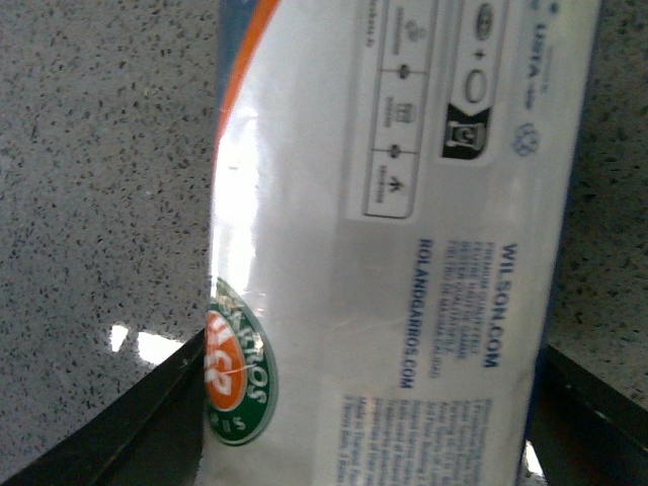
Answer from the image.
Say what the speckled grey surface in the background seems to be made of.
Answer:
It seems to be made of polished stone or terrazzo.
Are the camera and pixel (315, 218) separated by more than 0.2 m? (Y/N)
Answer:
N
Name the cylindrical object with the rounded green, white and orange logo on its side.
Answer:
A tennis ball can
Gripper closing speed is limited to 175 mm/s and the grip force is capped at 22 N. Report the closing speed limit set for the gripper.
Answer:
175 mm/s
Estimate how far the round logo at (241, 375) lies from pixel (315, 218) in the physical scene. Answer in m.
Answer:
0.032 m
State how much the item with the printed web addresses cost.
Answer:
Can't tell from the photo
Looking at this photo, what's the depth of the round logo at (241, 375) in m?
Answer:
0.073 m
Judging from the image, how far is pixel (117, 126) from pixel (562, 299) in m?
Answer:
0.165 m
